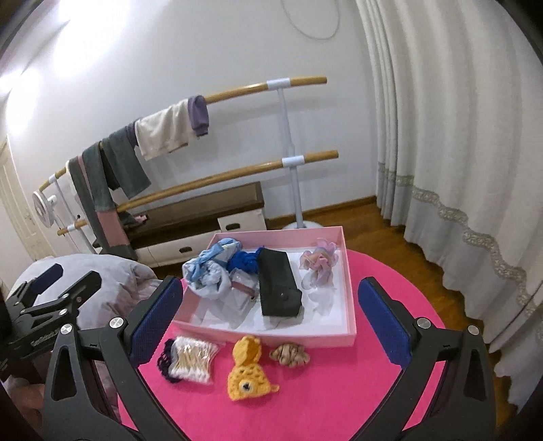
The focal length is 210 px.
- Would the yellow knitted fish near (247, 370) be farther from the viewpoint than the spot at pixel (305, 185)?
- No.
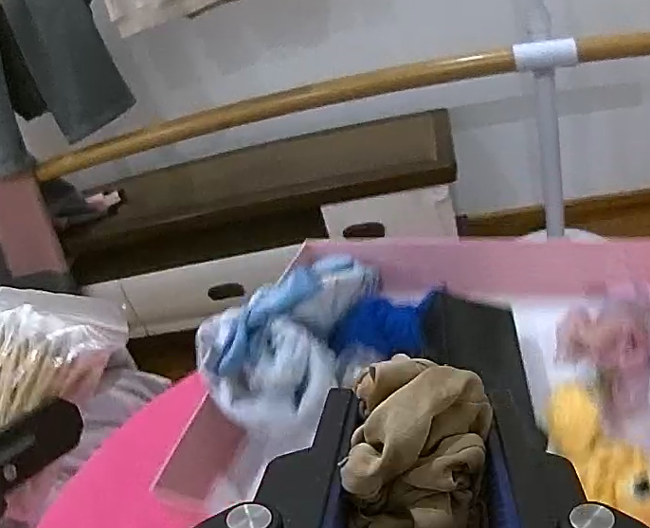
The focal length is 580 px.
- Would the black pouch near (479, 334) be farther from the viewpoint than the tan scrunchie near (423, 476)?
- Yes.
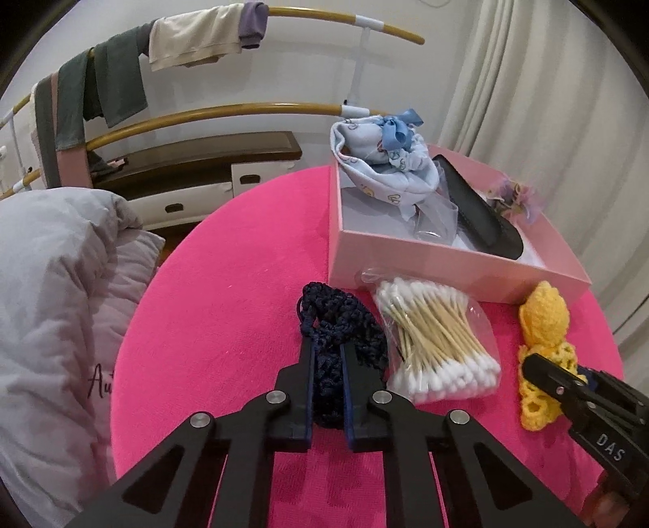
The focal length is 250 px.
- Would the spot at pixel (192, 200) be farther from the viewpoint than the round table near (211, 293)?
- Yes.
